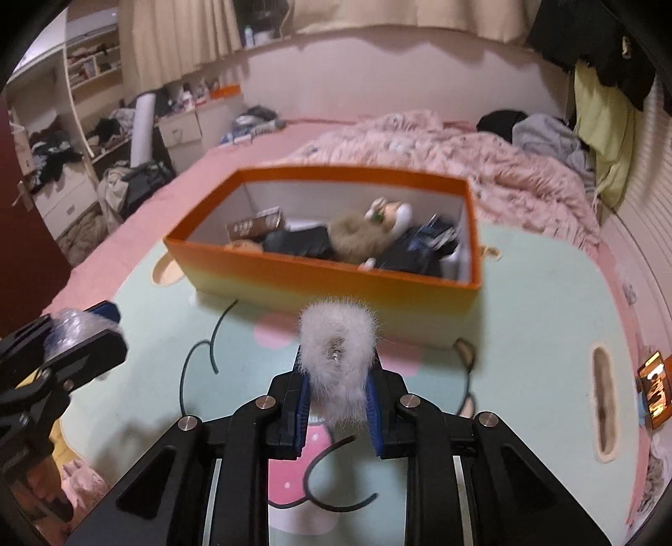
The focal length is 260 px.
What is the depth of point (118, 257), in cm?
61.8
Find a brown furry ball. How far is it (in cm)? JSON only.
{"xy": [358, 240], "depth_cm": 20.7}
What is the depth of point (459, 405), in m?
0.138
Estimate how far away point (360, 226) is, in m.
0.213
